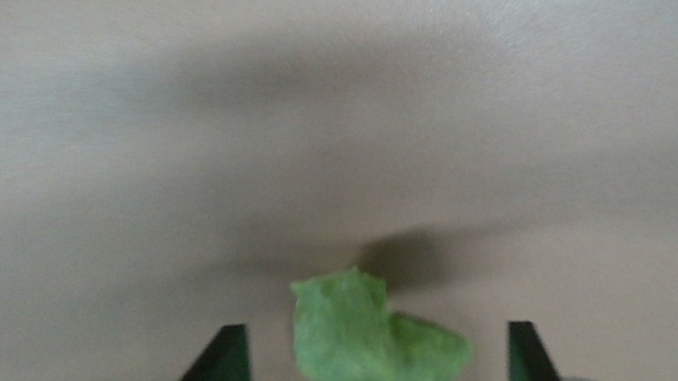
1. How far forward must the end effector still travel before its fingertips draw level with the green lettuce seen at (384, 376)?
58mm
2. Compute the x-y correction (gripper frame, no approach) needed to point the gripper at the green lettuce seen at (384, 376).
2mm left, then 48mm down
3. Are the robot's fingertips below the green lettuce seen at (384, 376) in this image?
no
